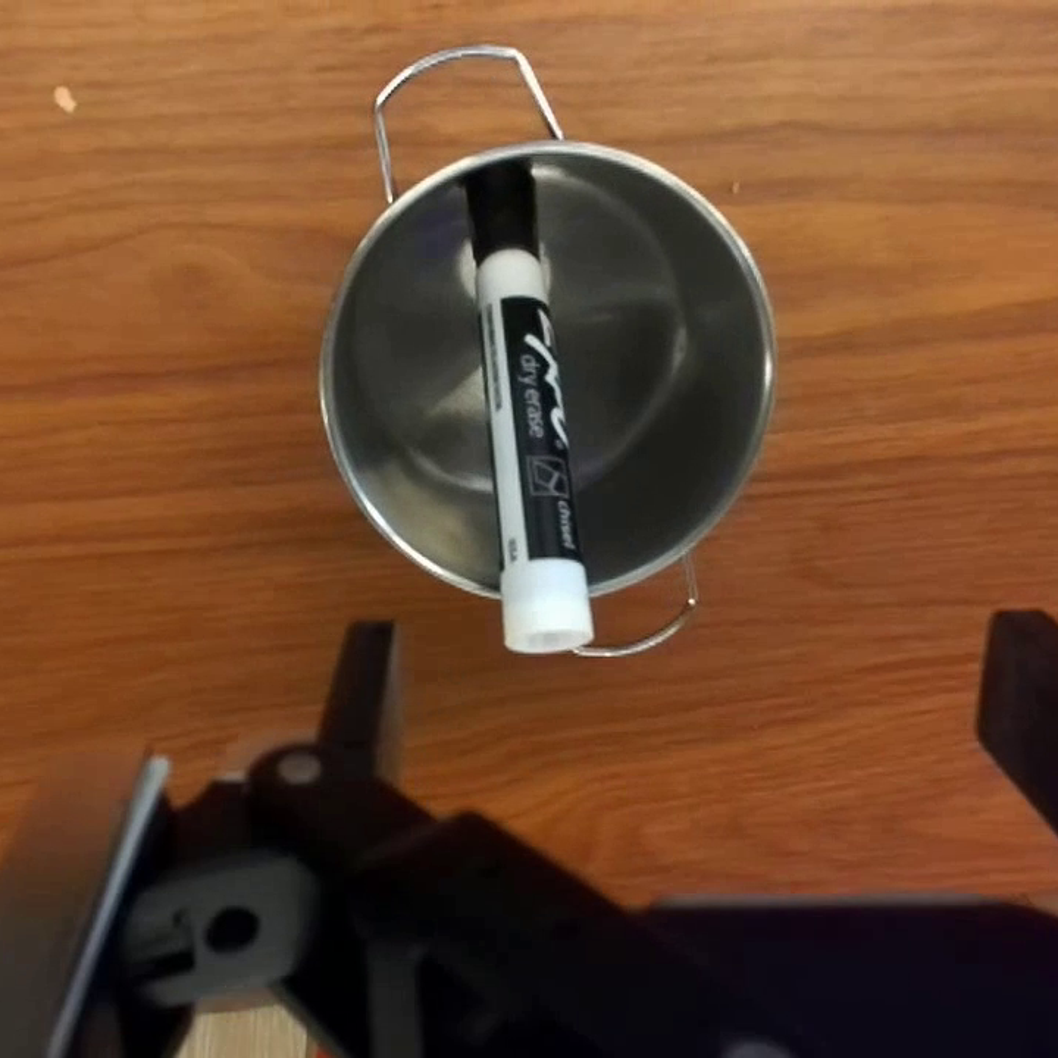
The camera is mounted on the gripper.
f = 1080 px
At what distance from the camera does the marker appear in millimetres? roughly 189mm
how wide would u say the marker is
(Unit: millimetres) roughly 14mm
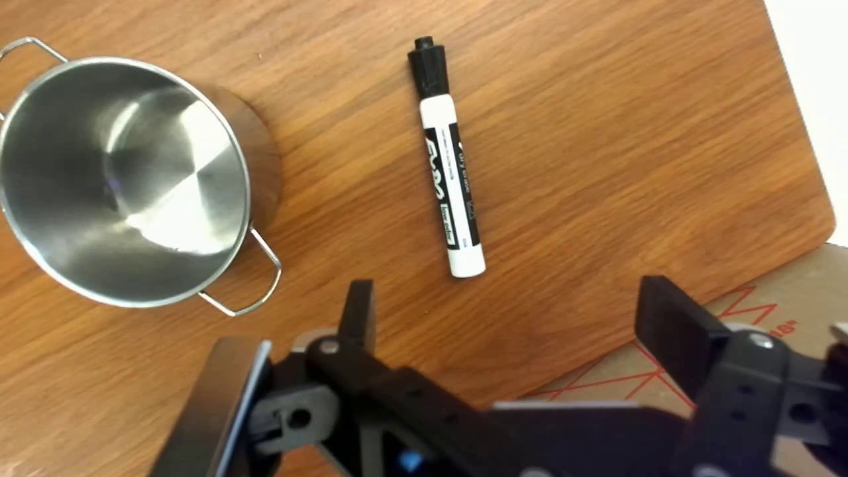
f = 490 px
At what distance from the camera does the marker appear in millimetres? roughly 236mm
